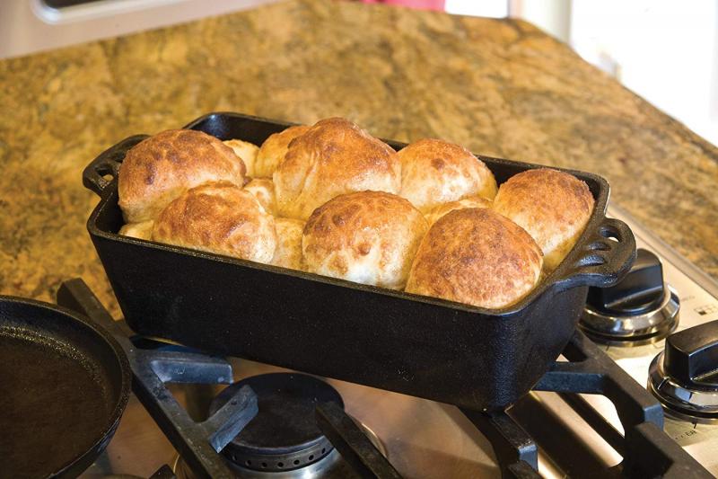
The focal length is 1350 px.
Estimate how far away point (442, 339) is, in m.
0.68
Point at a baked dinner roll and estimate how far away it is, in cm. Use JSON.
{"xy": [476, 260], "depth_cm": 68.3}
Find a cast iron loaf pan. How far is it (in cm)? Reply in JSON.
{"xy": [347, 306], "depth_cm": 69.1}
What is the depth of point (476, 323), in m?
0.66
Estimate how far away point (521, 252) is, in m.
0.69
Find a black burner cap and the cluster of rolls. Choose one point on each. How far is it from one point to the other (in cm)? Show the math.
Black burner cap: at (280, 422), depth: about 74.5 cm
Cluster of rolls: at (355, 208), depth: about 72.3 cm
Difference in the image plane: about 12.5 cm
Depth difference = 74.5 - 72.3 = 2.2 cm
Straight-line distance = sqrt(difference in the image plane^2 + depth difference^2) = sqrt(12.5^2 + 2.2^2) = 12.7 cm
